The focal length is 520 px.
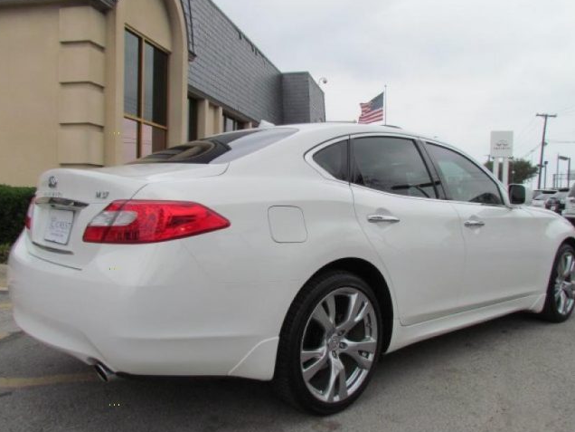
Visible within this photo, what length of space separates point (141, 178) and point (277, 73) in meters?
19.5

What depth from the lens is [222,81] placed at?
14.3 meters

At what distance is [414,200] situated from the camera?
3.36m

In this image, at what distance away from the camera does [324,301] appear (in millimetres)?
2716

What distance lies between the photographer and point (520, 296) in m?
4.25

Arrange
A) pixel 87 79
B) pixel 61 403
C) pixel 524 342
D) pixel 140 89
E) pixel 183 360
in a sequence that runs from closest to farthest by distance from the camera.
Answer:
pixel 183 360, pixel 61 403, pixel 524 342, pixel 87 79, pixel 140 89

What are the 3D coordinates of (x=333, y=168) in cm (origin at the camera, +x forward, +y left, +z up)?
(303, -27, 28)

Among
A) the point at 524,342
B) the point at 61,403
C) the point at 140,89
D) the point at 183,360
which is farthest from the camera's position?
the point at 140,89

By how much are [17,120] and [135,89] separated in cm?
215

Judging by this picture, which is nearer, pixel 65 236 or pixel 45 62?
pixel 65 236

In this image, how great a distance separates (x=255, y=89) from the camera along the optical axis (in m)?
17.8

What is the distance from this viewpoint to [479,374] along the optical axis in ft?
11.4

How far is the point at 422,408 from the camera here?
9.61ft

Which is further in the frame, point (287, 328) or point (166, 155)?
point (166, 155)

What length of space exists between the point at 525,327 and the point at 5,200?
636 cm

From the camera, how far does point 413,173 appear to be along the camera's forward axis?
3.54m

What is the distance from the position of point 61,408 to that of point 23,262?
33.5 inches

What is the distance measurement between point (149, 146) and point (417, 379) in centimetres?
803

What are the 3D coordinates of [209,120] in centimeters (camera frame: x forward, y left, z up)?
(1382, 207, 251)

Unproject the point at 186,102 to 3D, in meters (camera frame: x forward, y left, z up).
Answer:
(10.87, 2.09, 2.35)

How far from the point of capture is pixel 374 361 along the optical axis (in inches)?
118

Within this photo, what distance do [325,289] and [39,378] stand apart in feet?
6.68

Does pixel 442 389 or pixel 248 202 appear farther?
pixel 442 389
